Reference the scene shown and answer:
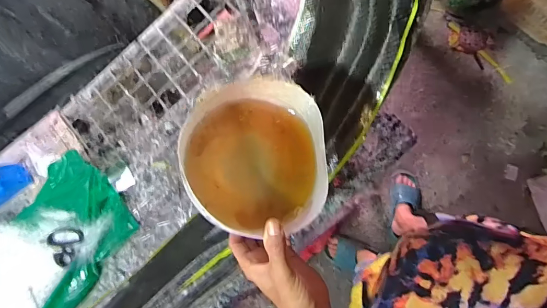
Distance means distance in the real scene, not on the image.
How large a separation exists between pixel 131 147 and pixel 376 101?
0.589 m

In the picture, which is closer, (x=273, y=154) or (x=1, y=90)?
(x=273, y=154)

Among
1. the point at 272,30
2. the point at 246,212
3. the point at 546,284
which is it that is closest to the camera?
the point at 546,284

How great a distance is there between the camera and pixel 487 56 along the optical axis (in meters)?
1.549

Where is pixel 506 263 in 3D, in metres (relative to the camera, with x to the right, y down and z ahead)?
(0.217, 0.102, 0.349)

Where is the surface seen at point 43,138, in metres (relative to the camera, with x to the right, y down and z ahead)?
(-0.595, -0.040, 0.905)

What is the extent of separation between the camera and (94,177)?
2.547 ft

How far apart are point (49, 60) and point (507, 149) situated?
1954 millimetres

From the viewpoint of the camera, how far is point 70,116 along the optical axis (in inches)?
35.51

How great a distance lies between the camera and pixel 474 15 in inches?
63.43

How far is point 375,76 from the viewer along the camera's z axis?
53.7 cm

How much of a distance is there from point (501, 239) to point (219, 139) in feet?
1.154

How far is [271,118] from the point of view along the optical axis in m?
0.466

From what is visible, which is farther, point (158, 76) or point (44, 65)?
point (44, 65)

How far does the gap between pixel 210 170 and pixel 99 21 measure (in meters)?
1.402

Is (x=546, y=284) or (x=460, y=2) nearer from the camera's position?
(x=546, y=284)

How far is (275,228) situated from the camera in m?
0.365

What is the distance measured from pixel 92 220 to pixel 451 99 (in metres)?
1.446

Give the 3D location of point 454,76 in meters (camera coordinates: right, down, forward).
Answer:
(0.791, -0.343, 1.577)

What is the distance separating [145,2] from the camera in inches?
58.15

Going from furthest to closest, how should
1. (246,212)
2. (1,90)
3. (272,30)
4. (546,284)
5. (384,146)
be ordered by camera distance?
1. (1,90)
2. (272,30)
3. (384,146)
4. (246,212)
5. (546,284)

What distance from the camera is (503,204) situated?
1.488 metres

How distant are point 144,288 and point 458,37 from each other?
62.05 inches
